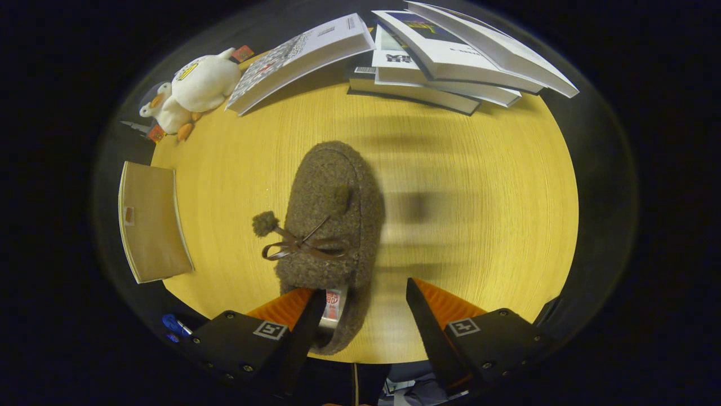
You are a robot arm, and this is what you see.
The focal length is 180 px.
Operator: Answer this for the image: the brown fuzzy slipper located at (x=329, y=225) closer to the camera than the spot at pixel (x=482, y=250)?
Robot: yes
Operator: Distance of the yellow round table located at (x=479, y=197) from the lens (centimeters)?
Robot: approximately 19.3 centimeters
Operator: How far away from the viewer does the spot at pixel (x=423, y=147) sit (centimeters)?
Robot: approximately 20.0 centimeters
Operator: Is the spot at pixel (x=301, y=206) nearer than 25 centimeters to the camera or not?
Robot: yes
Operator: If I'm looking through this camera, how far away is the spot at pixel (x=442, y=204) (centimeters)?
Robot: approximately 19.8 centimeters
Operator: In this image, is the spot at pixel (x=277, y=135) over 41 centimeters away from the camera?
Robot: no
